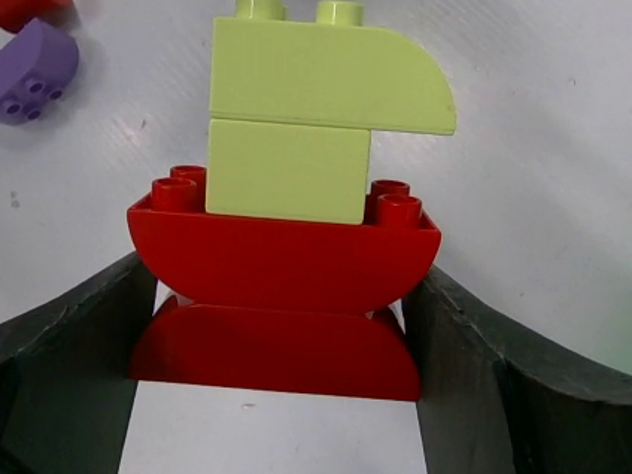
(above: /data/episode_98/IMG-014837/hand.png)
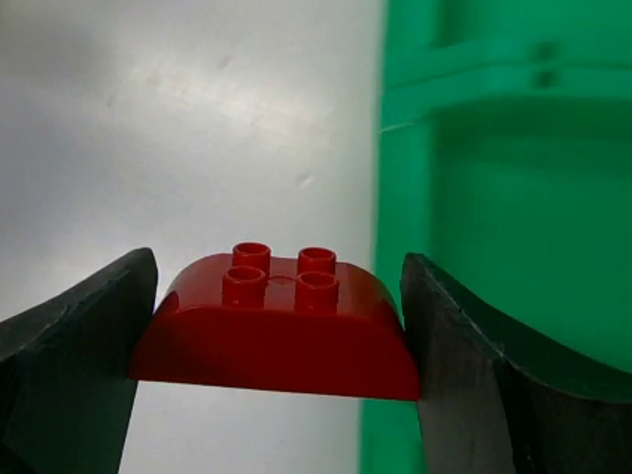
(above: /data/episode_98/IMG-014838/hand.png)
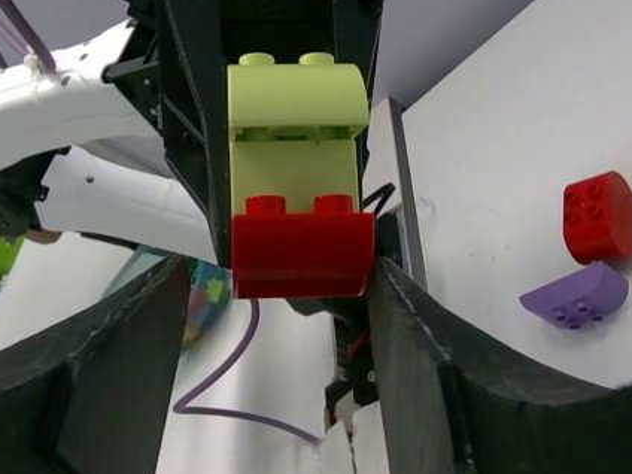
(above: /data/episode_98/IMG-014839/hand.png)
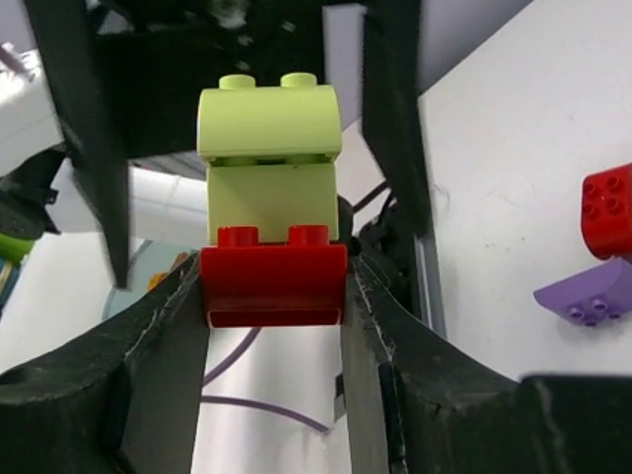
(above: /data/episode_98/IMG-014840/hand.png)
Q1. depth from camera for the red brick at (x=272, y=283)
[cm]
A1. 12.8 cm

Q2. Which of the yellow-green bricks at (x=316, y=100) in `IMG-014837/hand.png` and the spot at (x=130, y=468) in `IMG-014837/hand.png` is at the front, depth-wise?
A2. the yellow-green bricks at (x=316, y=100) in `IMG-014837/hand.png`

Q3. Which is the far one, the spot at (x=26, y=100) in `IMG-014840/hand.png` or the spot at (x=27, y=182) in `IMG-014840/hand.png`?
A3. the spot at (x=27, y=182) in `IMG-014840/hand.png`

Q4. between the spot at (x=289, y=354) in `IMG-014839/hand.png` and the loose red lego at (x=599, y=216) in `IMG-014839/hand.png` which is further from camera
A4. the spot at (x=289, y=354) in `IMG-014839/hand.png`

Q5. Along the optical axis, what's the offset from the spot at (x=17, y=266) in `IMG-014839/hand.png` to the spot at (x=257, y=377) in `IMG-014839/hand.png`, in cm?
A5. -183.9 cm

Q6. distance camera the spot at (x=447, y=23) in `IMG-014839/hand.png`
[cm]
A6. 67.3 cm

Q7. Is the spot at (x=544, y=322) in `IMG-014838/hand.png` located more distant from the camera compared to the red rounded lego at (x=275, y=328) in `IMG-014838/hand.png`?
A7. yes

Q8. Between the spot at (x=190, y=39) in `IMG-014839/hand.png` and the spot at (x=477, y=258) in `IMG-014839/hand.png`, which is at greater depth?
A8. the spot at (x=477, y=258) in `IMG-014839/hand.png`

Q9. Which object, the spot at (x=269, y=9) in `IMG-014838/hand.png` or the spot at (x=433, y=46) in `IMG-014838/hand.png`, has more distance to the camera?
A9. the spot at (x=269, y=9) in `IMG-014838/hand.png`

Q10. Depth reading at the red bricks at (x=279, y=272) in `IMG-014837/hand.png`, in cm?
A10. 11.6 cm

